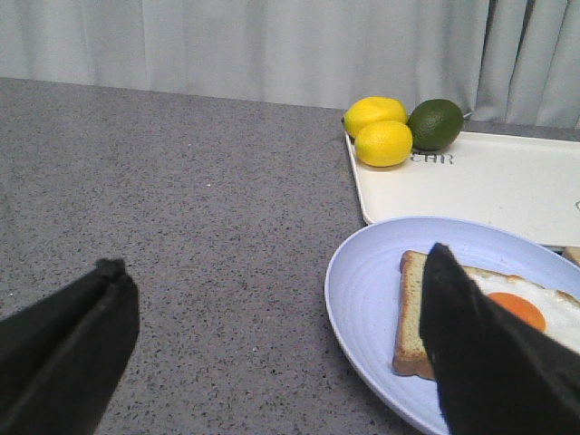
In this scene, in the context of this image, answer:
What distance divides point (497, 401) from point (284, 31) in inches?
26.12

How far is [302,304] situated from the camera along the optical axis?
13.65 inches

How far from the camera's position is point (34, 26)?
0.671m

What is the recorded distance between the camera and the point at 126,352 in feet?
0.310

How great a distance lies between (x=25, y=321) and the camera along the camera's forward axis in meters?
0.071

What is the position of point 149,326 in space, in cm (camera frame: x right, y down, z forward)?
(-10.0, 9.1, 31.5)

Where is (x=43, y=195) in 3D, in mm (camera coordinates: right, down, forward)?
(-246, -2, 445)

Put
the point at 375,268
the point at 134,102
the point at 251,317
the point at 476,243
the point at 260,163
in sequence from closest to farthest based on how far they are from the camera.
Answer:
the point at 251,317 < the point at 375,268 < the point at 476,243 < the point at 260,163 < the point at 134,102

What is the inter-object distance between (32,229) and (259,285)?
0.211 meters

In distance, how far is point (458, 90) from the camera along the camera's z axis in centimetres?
71.3

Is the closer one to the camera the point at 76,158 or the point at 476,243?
the point at 476,243

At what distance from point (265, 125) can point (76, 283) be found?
573 mm

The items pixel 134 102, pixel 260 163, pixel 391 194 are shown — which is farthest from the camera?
pixel 134 102

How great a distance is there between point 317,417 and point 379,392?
0.140 feet

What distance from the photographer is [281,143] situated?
1.953 feet

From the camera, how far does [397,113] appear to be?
57.4cm

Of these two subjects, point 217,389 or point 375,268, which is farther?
point 375,268

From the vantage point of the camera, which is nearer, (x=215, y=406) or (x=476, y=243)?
(x=215, y=406)

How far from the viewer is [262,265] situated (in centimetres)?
38.3

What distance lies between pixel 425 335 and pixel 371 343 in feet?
0.727

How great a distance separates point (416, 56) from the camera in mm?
691

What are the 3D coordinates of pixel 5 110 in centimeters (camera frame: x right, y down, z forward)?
(-38.8, -11.9, 61.0)

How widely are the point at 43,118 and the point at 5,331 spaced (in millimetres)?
615
